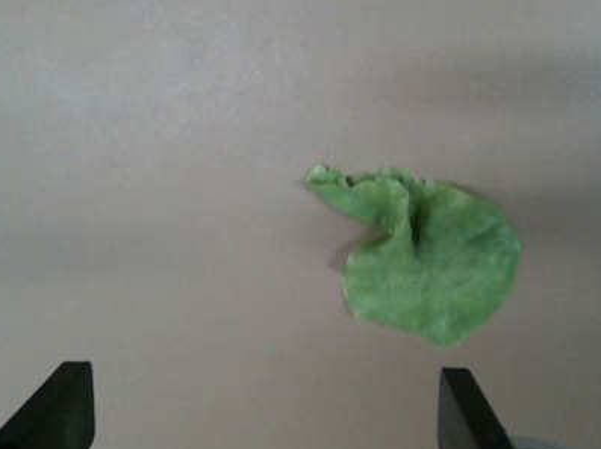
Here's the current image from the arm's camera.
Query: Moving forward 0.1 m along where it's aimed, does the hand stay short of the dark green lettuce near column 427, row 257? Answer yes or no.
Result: yes
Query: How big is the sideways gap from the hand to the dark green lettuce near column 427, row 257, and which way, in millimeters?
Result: For the dark green lettuce near column 427, row 257: 88 mm to the right.
